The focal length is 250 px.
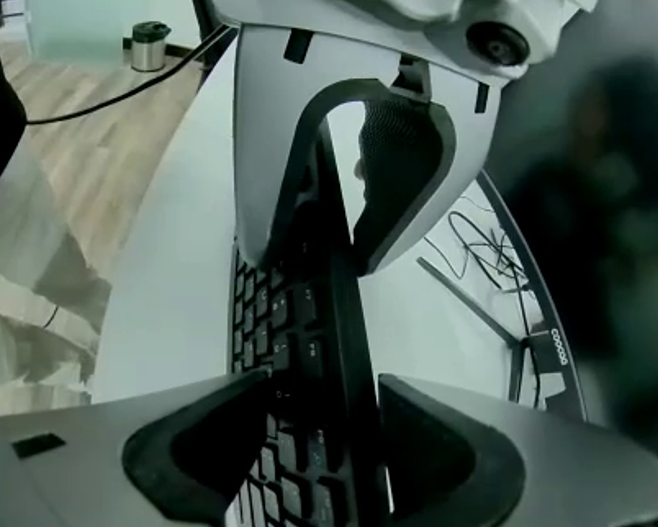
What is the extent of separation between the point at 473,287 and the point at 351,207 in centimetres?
24.4

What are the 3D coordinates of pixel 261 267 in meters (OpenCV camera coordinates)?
(-0.029, 0.002, 0.104)

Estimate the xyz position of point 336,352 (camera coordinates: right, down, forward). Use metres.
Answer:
(0.003, 0.034, 0.092)

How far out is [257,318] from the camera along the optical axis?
0.407ft

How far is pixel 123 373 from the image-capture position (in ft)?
0.43

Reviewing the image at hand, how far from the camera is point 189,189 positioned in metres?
0.21

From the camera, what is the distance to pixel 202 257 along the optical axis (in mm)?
194

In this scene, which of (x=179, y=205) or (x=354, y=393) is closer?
(x=354, y=393)

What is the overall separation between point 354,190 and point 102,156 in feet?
4.64

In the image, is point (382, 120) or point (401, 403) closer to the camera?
point (401, 403)

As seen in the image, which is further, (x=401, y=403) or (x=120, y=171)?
(x=120, y=171)

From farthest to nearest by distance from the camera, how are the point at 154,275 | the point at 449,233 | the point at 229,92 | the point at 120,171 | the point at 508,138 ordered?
the point at 120,171
the point at 449,233
the point at 229,92
the point at 508,138
the point at 154,275

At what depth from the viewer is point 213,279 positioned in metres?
0.19

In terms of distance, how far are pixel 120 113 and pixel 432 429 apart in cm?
186.9

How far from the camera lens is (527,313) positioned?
390 millimetres

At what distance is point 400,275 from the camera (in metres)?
0.30

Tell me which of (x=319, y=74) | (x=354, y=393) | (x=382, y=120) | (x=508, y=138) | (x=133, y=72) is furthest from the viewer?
(x=133, y=72)

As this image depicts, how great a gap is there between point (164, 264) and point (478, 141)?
0.22 m

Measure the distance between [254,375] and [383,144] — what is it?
4.97 inches

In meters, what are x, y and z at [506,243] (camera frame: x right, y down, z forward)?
(0.402, -0.043, 0.492)

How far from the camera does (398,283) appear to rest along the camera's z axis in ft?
0.96

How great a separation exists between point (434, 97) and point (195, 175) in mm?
229

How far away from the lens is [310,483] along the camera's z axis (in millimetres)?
84
